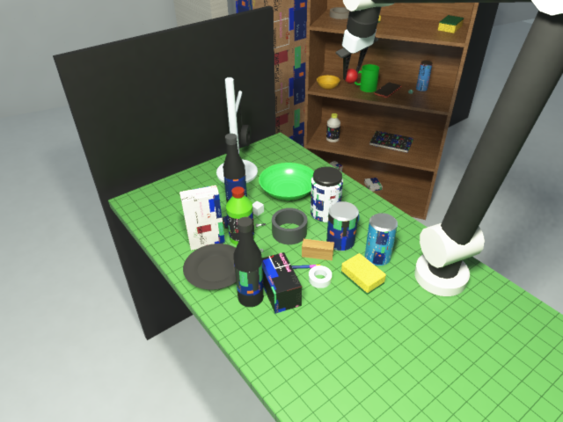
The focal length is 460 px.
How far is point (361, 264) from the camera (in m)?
1.109
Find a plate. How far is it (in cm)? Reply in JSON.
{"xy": [210, 266], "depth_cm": 114.7}
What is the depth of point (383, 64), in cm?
226.6
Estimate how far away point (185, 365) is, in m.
1.767
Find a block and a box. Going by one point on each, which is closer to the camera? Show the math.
Block: pixel (318, 250), depth ≈ 114.9 cm
Box: pixel (281, 283), depth ≈ 101.6 cm
Comparison: 101.6 < 114.9
Closer to the camera: box
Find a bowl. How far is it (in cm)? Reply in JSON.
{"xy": [287, 180], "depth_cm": 142.5}
